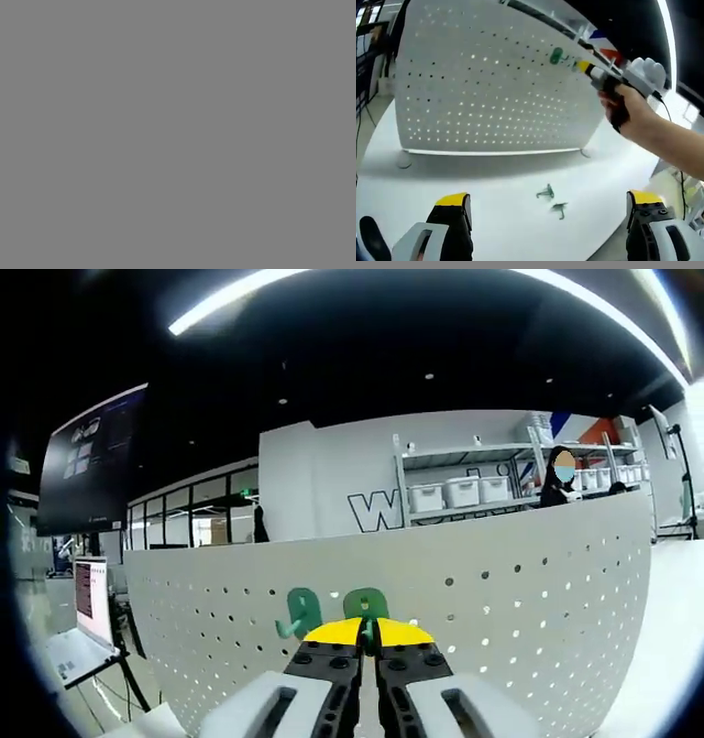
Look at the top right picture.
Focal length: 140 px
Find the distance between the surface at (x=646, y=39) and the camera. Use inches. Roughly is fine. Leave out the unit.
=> 81
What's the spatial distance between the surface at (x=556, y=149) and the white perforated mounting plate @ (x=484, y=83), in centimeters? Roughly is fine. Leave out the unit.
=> 38
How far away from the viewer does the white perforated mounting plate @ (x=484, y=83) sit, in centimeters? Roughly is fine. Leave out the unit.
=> 28
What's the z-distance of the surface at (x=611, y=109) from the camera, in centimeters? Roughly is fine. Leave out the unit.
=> 25
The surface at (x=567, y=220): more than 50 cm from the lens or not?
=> No
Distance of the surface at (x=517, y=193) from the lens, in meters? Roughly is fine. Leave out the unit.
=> 0.34
